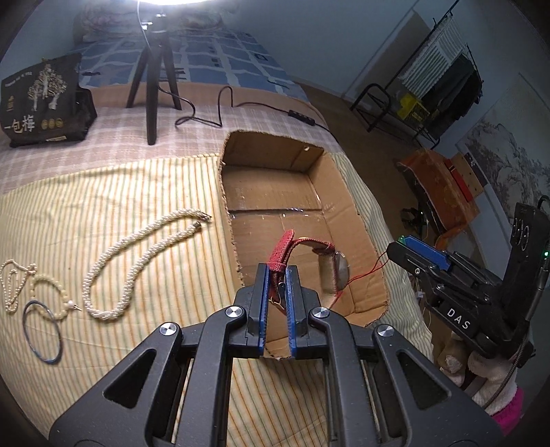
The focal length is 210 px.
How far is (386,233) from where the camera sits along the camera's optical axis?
382 millimetres

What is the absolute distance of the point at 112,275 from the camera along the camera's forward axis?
6.54 inches

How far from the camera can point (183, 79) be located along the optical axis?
41.9 centimetres

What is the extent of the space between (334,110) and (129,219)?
68.46 inches

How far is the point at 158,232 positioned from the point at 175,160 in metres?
0.112

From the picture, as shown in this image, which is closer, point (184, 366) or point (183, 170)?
point (184, 366)

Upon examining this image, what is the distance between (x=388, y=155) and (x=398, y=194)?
1.527 feet

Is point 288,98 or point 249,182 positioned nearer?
point 249,182

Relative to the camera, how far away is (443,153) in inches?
90.78

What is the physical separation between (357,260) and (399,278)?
150 mm

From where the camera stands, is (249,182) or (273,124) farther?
(273,124)

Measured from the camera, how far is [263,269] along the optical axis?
0.371 ft

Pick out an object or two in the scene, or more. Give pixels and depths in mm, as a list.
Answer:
- striped cloth [120,179]: 218 mm
- cardboard box [331,186]: 314 mm

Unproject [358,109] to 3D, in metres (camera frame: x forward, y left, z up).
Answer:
(1.724, -0.790, 1.027)

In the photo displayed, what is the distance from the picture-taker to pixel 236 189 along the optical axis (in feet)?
0.916

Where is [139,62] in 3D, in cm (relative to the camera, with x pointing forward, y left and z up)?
(21.4, 21.6, 24.5)

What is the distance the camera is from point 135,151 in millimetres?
253

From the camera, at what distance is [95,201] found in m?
0.189
